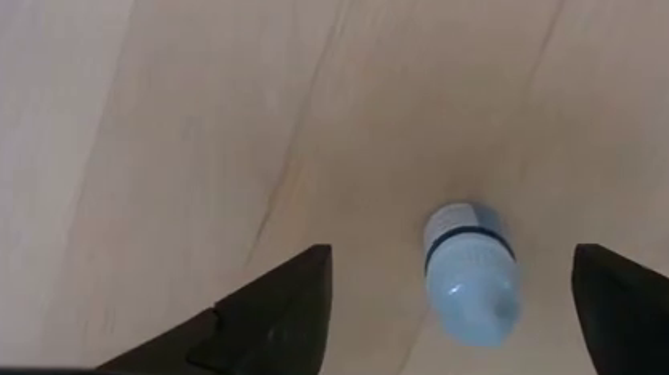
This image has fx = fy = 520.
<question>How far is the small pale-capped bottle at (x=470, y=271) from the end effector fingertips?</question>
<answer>1.1 centimetres</answer>
